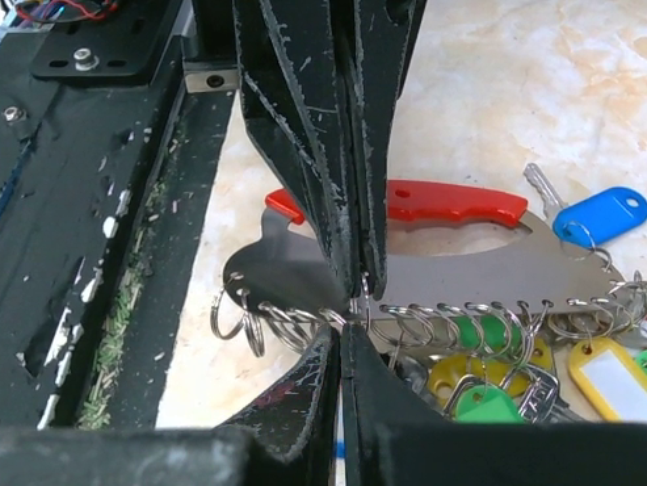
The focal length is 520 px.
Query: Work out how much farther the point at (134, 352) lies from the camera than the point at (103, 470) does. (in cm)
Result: 20.2
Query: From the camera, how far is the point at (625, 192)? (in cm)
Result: 22.7
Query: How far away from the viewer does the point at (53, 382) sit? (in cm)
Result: 21.0
